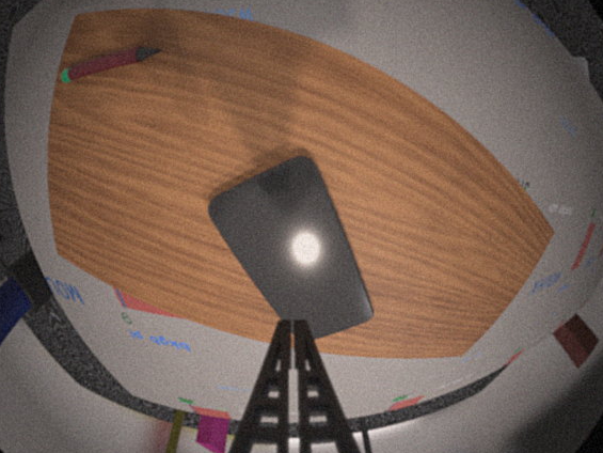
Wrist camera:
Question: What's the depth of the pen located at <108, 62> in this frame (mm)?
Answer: Around 76mm.

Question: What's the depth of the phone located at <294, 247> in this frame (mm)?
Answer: Around 140mm.

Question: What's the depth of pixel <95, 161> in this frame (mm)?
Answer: Around 112mm.

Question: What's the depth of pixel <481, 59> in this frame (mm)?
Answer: Around 97mm.

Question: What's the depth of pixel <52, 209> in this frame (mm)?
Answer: Around 122mm.

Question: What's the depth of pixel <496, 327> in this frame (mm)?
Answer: Around 244mm.

